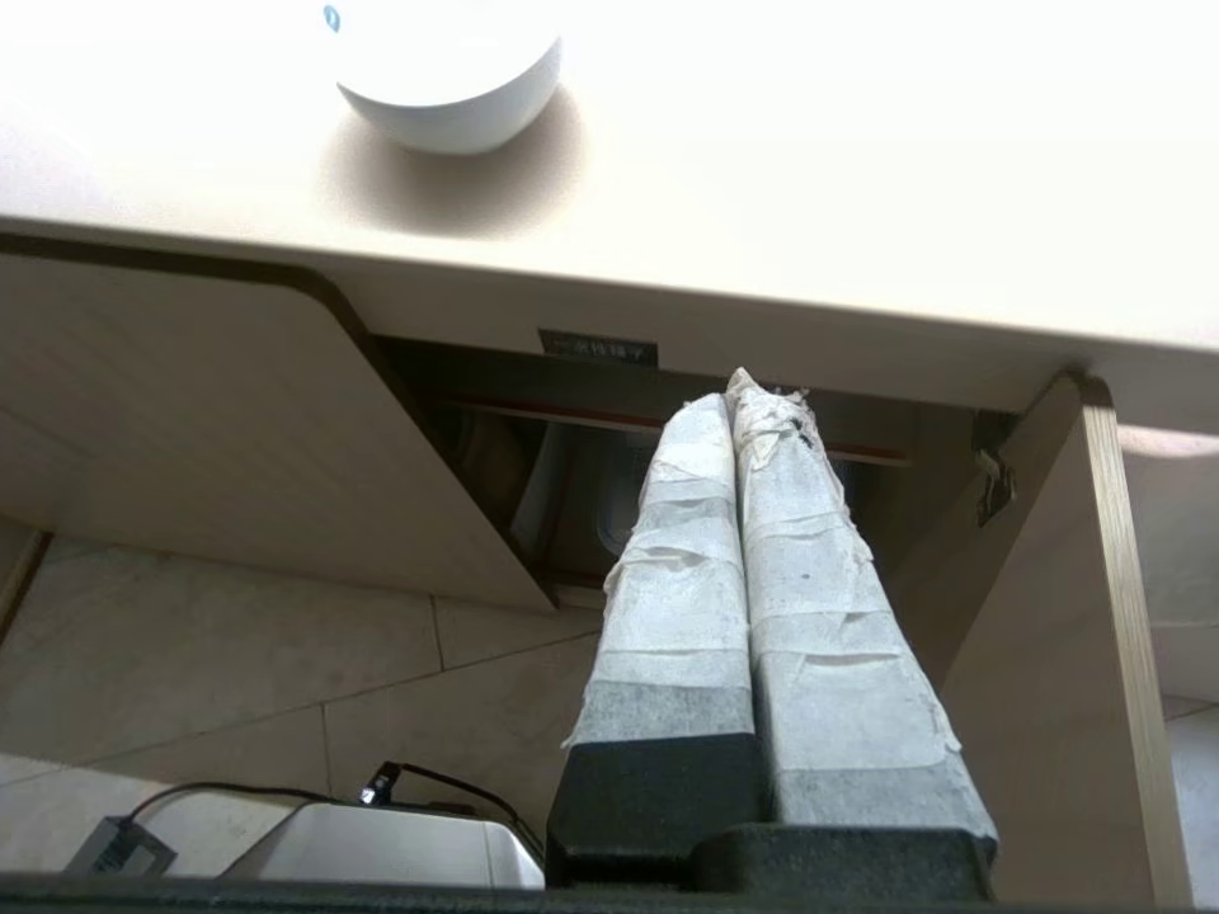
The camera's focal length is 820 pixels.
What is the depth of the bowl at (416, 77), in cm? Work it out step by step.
Real size ~ 10.2 cm
Endpoints: (337, 77), (558, 77)
Apparent size = 558 - 337 = 221 px
Depth = focal length * real size / apparent size = 820 * 10.2 / 221 = 37.8 cm
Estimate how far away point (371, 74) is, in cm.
38.5
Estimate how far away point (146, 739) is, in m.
1.21
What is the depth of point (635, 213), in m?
0.41
